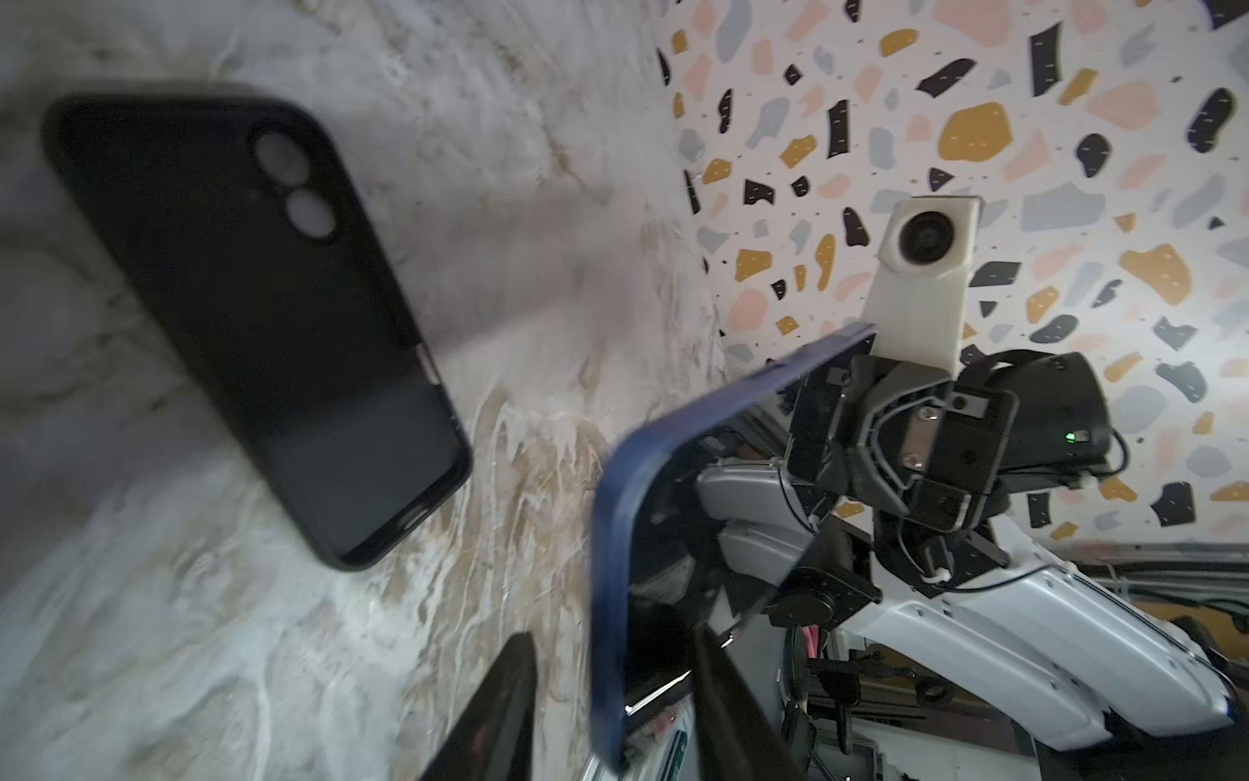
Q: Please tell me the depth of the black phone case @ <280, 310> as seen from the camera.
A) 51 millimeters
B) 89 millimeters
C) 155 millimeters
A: C) 155 millimeters
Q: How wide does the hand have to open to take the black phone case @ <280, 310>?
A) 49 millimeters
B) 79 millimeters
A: B) 79 millimeters
